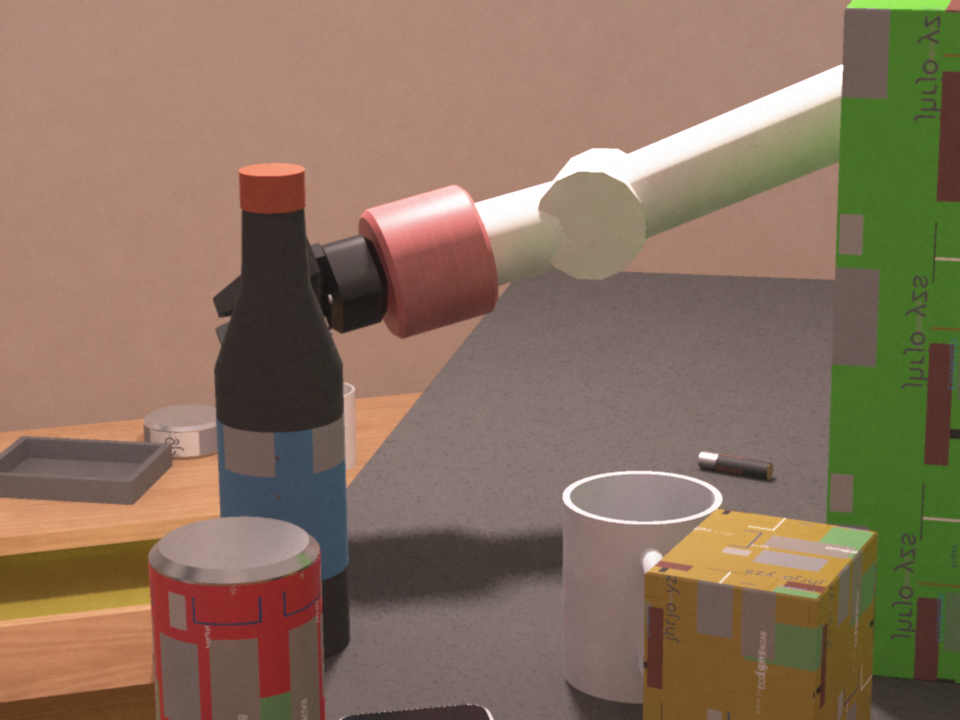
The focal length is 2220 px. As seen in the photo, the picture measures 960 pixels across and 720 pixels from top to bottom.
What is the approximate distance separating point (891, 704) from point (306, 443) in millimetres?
290

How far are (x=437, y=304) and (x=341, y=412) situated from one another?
0.456 ft

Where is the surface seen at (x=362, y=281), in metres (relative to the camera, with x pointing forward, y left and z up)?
(1.151, 0.061, 0.041)

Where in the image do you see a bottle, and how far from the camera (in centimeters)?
(284, 390), 101.0 centimeters

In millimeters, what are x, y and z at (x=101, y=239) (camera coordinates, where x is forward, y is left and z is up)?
(3794, 646, 206)

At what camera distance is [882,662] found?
1026 mm

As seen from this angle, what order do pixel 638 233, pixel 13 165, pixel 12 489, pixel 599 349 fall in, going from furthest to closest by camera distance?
1. pixel 13 165
2. pixel 12 489
3. pixel 599 349
4. pixel 638 233

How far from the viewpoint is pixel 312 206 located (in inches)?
153.03

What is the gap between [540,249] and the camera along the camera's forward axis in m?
1.179

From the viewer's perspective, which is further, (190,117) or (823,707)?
(190,117)

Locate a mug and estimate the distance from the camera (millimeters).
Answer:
(619, 570), 987 millimeters

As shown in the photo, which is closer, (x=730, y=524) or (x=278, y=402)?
(x=730, y=524)

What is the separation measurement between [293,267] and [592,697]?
9.37 inches

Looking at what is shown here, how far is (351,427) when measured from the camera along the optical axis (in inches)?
86.48

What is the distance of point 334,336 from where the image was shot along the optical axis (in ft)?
12.995

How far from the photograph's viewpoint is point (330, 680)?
1030 millimetres

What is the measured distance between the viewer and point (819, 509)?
124.9cm

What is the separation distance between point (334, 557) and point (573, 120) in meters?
2.995

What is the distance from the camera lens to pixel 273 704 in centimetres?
84.6
